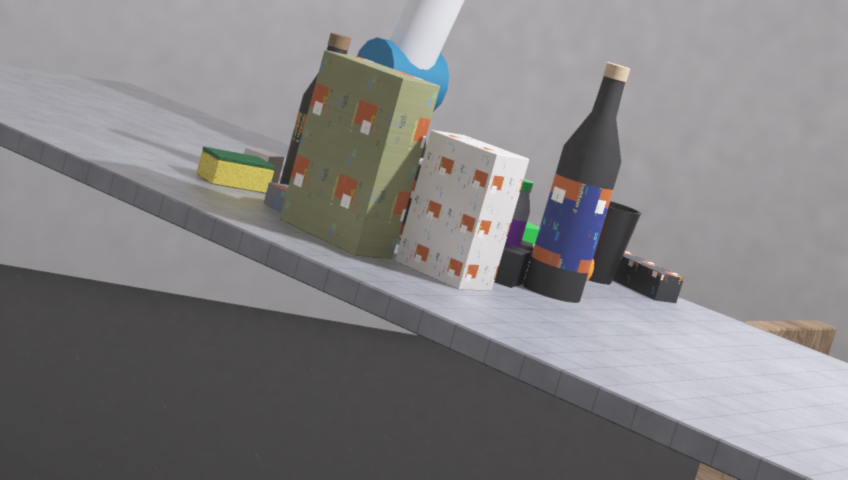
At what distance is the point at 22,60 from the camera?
475.7 centimetres

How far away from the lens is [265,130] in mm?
5085

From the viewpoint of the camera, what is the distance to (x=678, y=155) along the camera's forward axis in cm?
566.6

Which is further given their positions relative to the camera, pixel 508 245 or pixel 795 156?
pixel 795 156

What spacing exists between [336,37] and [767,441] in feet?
3.053

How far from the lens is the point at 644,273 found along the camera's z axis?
93.24 inches

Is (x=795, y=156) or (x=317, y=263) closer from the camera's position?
(x=317, y=263)

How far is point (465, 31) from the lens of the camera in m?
5.253

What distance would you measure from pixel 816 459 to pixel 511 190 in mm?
540

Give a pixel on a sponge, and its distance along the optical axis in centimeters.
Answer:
(235, 170), 229.3 centimeters

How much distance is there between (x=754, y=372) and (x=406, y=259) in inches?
17.30

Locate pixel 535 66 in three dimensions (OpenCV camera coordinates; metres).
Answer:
(0.351, -0.547, 5.376)

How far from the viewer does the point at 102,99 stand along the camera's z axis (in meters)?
2.807

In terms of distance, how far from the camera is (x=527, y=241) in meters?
2.503

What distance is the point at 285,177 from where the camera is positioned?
7.778ft

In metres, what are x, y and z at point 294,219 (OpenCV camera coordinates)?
(-0.163, -0.026, 2.143)

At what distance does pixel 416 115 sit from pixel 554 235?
23.8 cm

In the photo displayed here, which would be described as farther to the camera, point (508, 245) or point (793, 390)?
point (508, 245)
